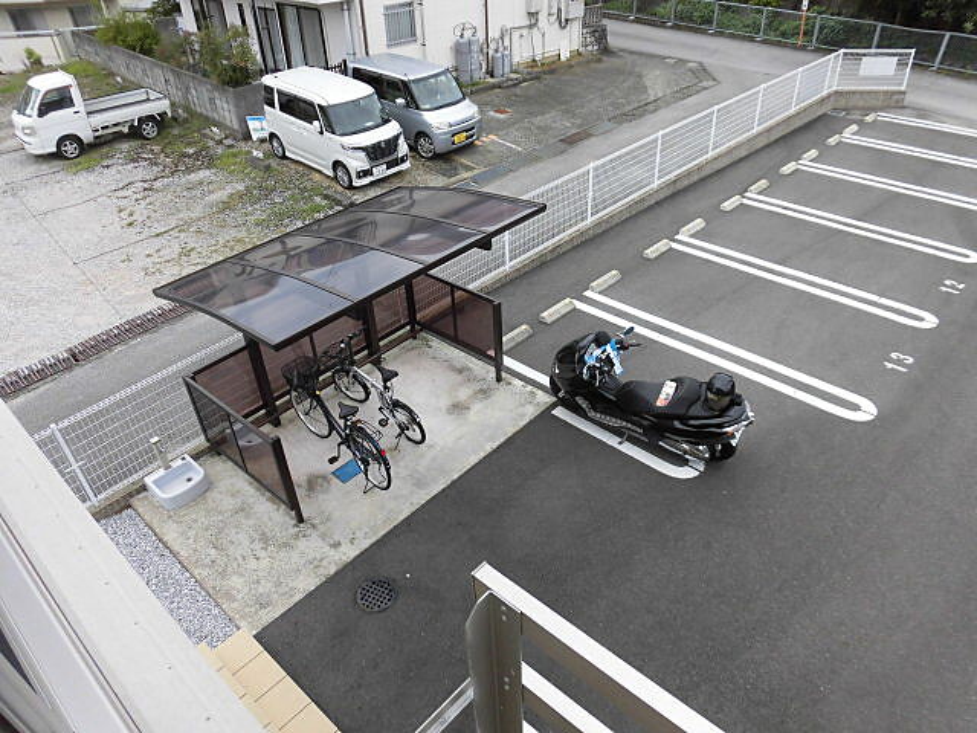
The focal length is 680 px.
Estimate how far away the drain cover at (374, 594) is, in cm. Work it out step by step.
Opposite edges: (356, 594), (397, 594)
Physical size ~ 33.8 cm
Size in the image = 397 - 356 = 41 px
Depth = focal length * physical size / size in the image = 680 * 33.8 / 41 = 560.6 cm
